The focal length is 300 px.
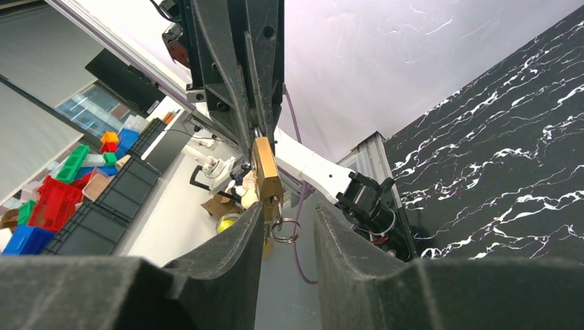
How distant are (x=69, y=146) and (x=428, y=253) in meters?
2.97

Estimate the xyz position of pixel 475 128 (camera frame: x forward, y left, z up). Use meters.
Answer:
(0.608, -0.376, 0.082)

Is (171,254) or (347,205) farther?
(171,254)

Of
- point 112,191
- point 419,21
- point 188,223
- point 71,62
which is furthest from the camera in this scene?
point 71,62

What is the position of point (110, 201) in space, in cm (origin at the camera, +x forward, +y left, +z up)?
(220.9, 135.7, -25.2)

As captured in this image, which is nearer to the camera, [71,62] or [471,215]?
[471,215]

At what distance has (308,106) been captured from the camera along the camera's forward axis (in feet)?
2.70

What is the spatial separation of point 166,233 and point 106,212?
47.1 centimetres

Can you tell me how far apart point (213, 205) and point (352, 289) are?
281.1 cm

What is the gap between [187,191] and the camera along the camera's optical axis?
9.184ft

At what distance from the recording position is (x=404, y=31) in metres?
0.68

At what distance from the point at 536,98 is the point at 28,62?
3.62 meters

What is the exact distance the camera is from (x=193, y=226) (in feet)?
8.63

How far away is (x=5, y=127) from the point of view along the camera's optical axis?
2270mm

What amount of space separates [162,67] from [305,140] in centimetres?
42.7

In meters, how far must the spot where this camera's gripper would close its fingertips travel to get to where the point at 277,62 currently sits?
0.12

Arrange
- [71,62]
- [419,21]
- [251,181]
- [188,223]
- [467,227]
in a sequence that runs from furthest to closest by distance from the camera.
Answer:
[71,62], [188,223], [251,181], [419,21], [467,227]

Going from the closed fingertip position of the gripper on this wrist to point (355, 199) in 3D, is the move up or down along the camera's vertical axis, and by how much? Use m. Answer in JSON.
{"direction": "down", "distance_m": 0.040}

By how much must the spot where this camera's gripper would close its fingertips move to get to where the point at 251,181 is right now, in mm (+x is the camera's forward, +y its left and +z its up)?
(922, 138, -29)

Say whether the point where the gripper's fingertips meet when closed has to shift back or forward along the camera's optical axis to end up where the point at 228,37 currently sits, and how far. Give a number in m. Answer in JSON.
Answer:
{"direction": "forward", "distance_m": 0.035}

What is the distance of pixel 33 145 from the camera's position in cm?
235.1

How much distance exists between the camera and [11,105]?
238.9 centimetres

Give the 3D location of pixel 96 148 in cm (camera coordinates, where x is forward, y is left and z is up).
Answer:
(267.3, 177.5, 17.4)

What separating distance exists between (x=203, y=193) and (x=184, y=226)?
441 millimetres

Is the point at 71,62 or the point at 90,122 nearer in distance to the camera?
the point at 90,122

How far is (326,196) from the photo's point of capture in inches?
22.15

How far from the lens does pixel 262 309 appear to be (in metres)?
0.76
